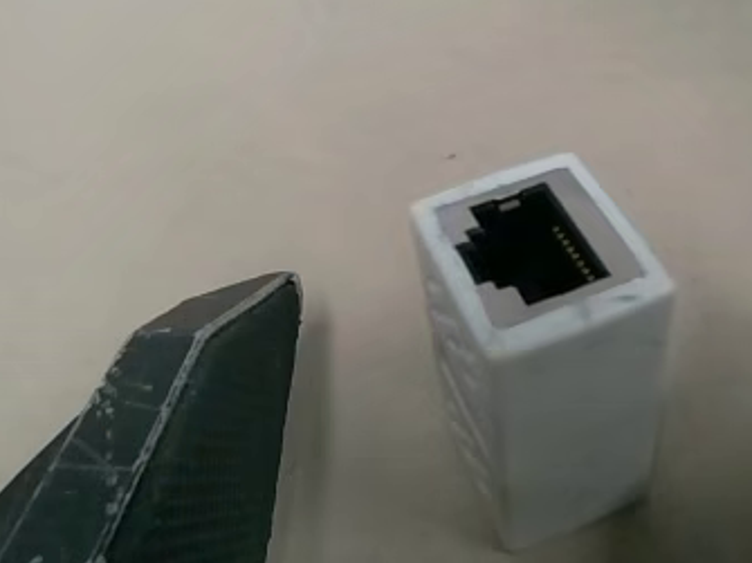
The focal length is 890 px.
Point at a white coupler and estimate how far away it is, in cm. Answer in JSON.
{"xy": [539, 342], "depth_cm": 7.6}
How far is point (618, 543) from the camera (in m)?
0.093
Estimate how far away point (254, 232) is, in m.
0.126
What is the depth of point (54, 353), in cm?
11.3
